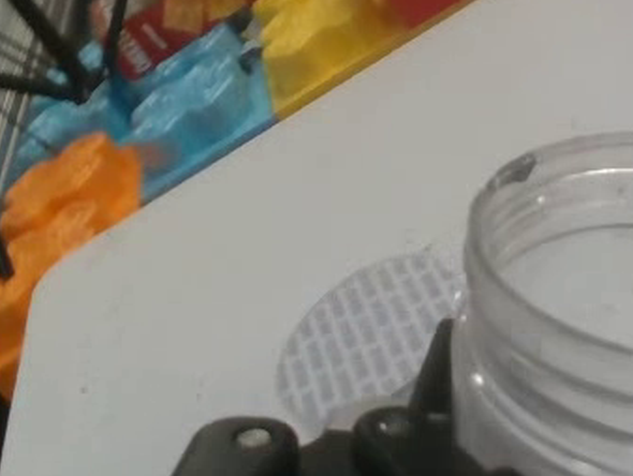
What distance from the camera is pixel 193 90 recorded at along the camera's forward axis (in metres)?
1.068

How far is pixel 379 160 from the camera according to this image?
664 millimetres

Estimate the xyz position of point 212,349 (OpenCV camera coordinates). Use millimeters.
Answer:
(-54, 58, 608)

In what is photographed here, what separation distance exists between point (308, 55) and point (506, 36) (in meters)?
0.358

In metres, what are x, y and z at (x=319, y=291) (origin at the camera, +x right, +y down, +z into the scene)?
(0.002, 0.028, 0.594)

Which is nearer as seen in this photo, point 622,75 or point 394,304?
point 394,304

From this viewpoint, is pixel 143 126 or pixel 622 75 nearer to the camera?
pixel 622 75

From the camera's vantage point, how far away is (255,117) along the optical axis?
104.4 cm

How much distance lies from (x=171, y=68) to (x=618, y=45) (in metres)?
0.620

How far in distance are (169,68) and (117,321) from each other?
1.675 ft

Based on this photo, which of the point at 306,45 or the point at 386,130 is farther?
the point at 306,45

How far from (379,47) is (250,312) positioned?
0.461 meters

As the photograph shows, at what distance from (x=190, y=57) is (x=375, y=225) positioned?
58.4cm

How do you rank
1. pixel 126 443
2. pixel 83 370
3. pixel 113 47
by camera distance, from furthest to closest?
1. pixel 113 47
2. pixel 83 370
3. pixel 126 443

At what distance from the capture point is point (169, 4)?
1151mm

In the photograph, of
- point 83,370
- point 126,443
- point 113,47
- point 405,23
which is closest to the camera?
point 126,443

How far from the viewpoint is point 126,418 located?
603 mm

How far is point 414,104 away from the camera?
2.275ft

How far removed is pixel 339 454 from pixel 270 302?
1.564 feet

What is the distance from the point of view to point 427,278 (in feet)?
1.113

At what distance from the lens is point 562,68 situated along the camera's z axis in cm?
62.8

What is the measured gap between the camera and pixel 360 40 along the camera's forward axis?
102.8cm

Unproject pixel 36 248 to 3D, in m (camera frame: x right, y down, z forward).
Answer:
(-0.233, 0.008, 0.985)
